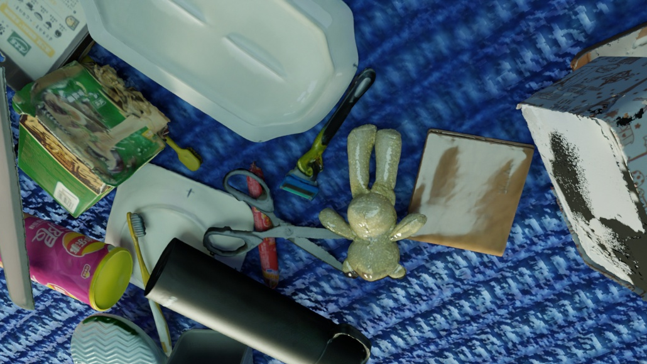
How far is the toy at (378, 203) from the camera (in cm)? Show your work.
Edge pixels: (372, 124), (372, 281)
Actual size ≈ 15.4 cm
Apparent size = 281 - 124 = 157 px
Focal length ≈ 580 px
Depth = focal length × actual size / apparent size = 580 × 15.4 / 157 = 56.9 cm
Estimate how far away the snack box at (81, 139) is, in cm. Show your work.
Edge pixels: (26, 85), (128, 178)
Actual size ≈ 13.5 cm
Apparent size = √((128 - 26)² + (178 - 85)²) = 138 px
Depth = focal length × actual size / apparent size = 580 × 13.5 / 138 = 56.7 cm
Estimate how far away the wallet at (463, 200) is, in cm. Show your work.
Edge pixels: (479, 136), (458, 248)
Actual size ≈ 11.1 cm
Apparent size = √((479 - 458)² + (248 - 136)²) = 114 px
Depth = focal length × actual size / apparent size = 580 × 11.1 / 114 = 56.5 cm
